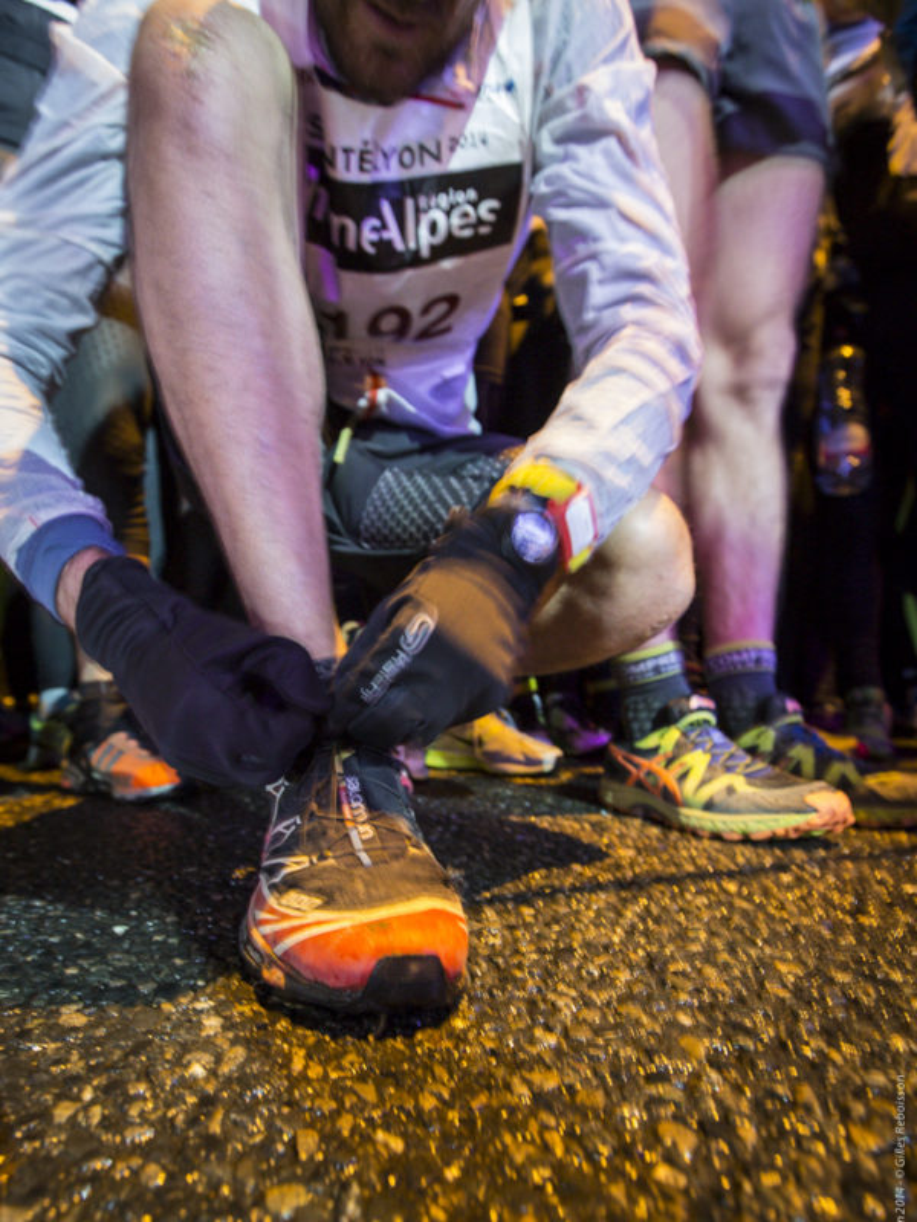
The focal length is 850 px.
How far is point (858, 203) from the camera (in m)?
1.298
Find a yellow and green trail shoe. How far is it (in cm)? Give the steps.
Location: (716, 784)
Edge pixels: (609, 753), (850, 821)
Apparent size = √((850 − 609)² + (821 − 753)²) = 250 px
Physical size ≈ 21.9 cm
Depth = focal length × physical size ÷ apparent size = 850 × 21.9 ÷ 250 = 74.5 cm
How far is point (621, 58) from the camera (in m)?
0.746
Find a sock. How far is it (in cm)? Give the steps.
Location: (740, 682)
Edge pixels: (729, 737), (749, 640)
Apparent size = √((749 − 729)² + (737 − 640)²) = 99 px
Physical size ≈ 10.8 cm
Depth = focal length × physical size ÷ apparent size = 850 × 10.8 ÷ 99 = 92.7 cm
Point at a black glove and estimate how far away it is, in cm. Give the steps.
Location: (199, 678)
Edge pixels: (83, 587), (297, 752)
Apparent size = √((297 − 83)² + (752 − 587)²) = 270 px
Physical size ≈ 14.2 cm
Depth = focal length × physical size ÷ apparent size = 850 × 14.2 ÷ 270 = 44.7 cm
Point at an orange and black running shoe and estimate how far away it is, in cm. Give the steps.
Location: (353, 892)
Edge pixels: (317, 749), (381, 1011)
Apparent size = √((381 − 317)² + (1011 − 749)²) = 270 px
Physical size ≈ 13.9 cm
Depth = focal length × physical size ÷ apparent size = 850 × 13.9 ÷ 270 = 43.8 cm
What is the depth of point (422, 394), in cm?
85.6
